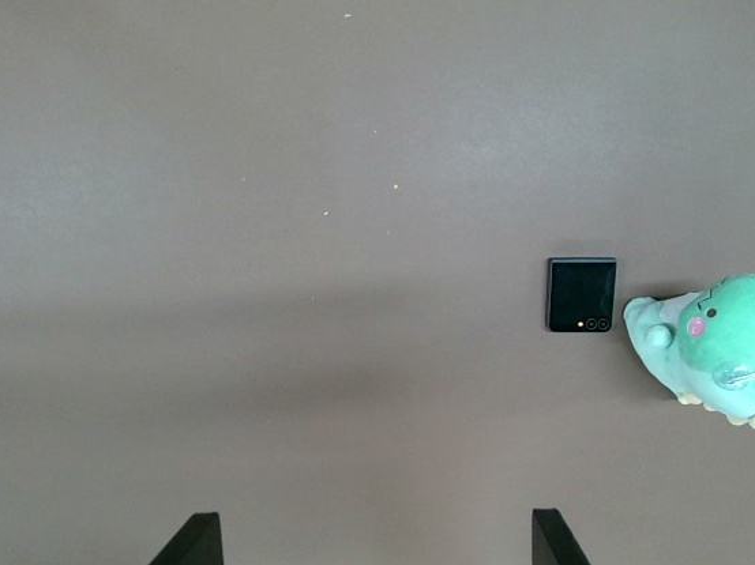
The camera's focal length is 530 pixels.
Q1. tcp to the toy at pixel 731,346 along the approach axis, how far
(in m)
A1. 0.27 m

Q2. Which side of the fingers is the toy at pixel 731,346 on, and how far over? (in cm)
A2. Right by 27 cm

